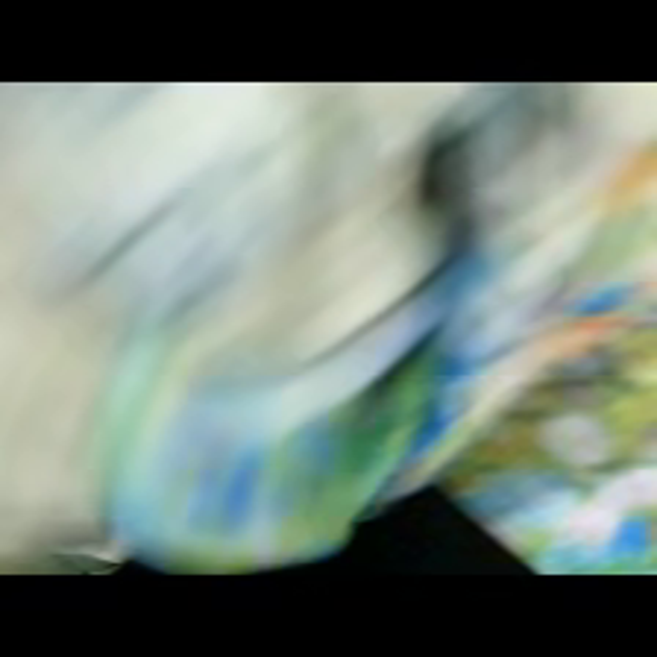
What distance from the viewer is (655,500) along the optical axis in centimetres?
20.0
